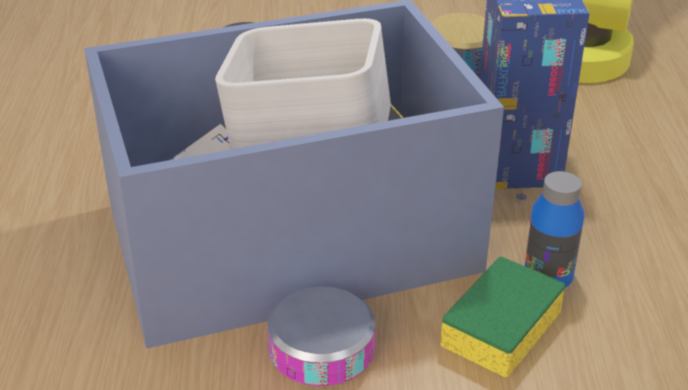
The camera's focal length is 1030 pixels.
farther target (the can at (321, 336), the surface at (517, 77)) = the surface at (517, 77)
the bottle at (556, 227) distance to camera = 852 mm
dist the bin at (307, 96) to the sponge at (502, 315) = 232 mm
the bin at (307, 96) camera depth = 805 mm
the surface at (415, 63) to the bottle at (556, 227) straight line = 210 mm
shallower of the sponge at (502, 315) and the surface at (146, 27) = the sponge at (502, 315)
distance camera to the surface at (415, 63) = 954 mm
